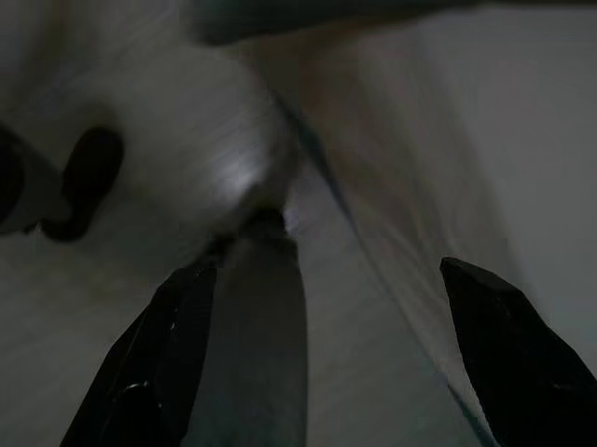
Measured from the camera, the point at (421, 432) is 82.9 centimeters away.
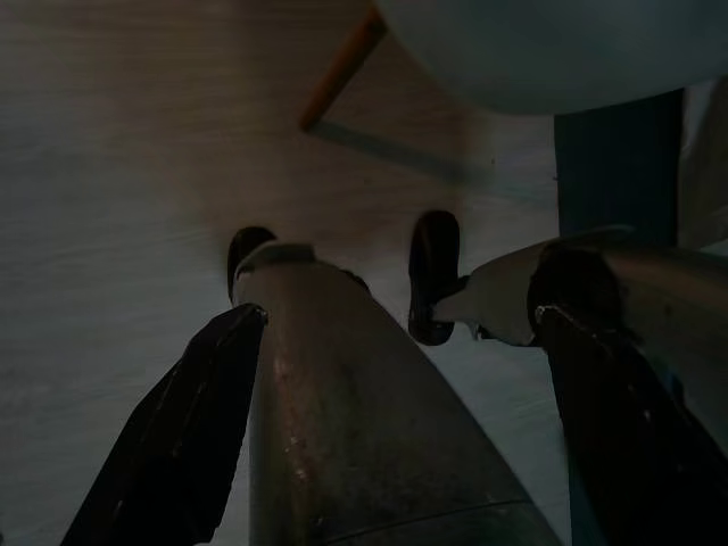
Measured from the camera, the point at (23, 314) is 52.0 centimeters away.
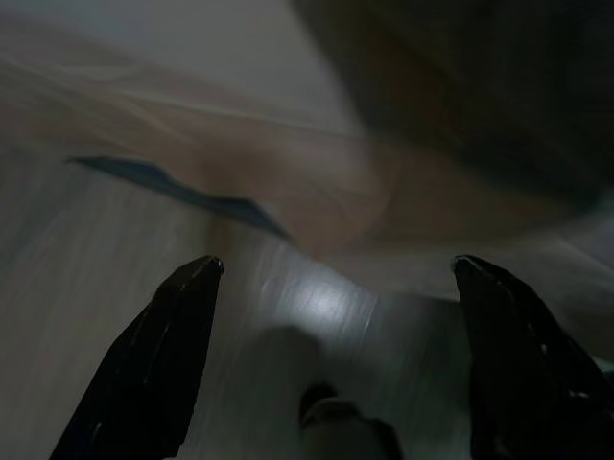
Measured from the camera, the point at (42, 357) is 58.9 centimeters away.
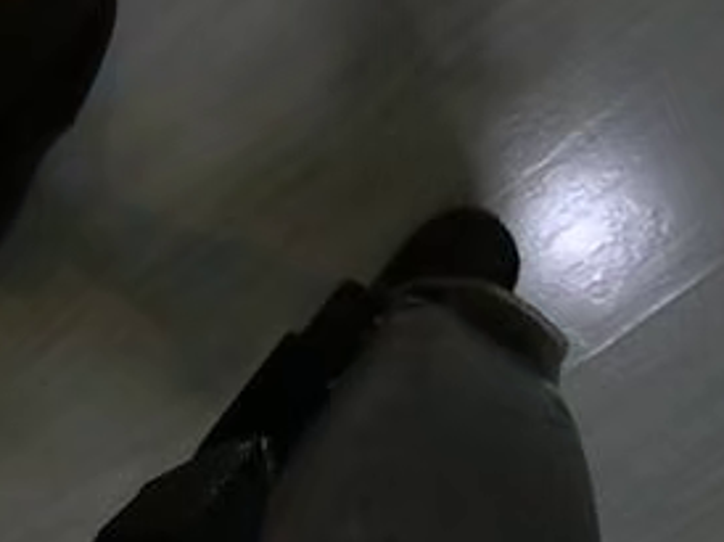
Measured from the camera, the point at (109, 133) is 63.0 centimeters away.
